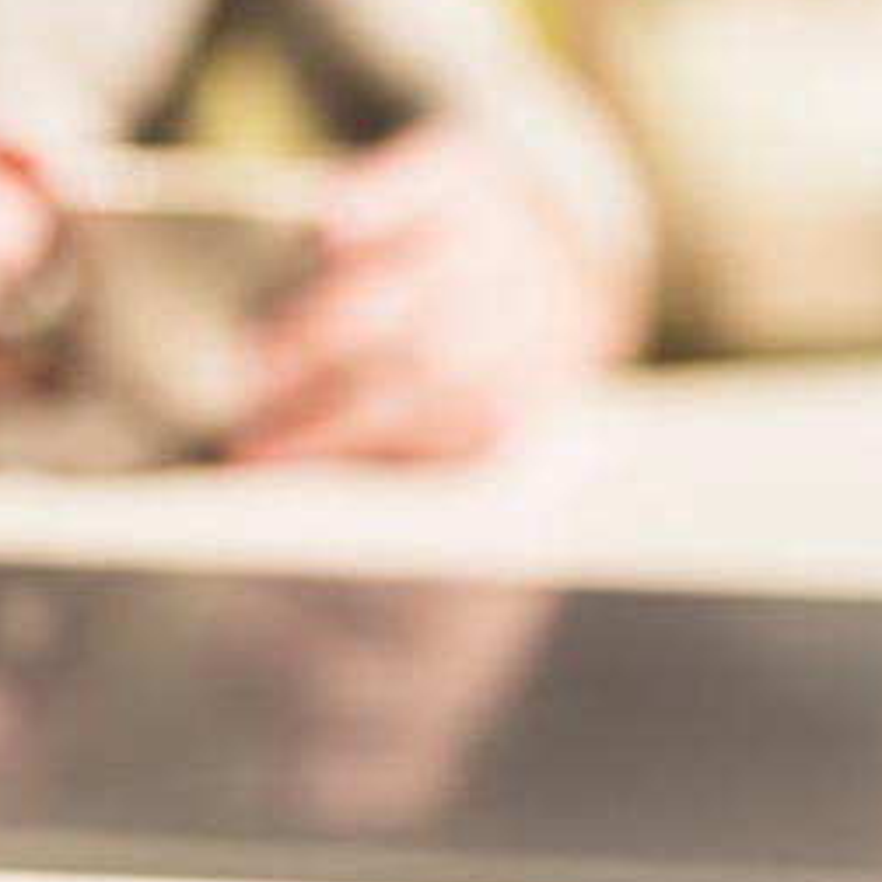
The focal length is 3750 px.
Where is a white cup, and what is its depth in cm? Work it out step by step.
Location: (152, 309)
Endpoints: (40, 463), (260, 159)
Size in the image = sqrt((260 - 40)^2 + (463 - 159)^2) = 375 px
Actual size: about 11.0 cm
Depth = focal length * actual size / size in the image = 3750 * 11.0 / 375 = 110.0 cm
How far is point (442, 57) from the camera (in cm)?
124.3
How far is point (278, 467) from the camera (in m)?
1.11
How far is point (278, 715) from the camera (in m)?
0.83
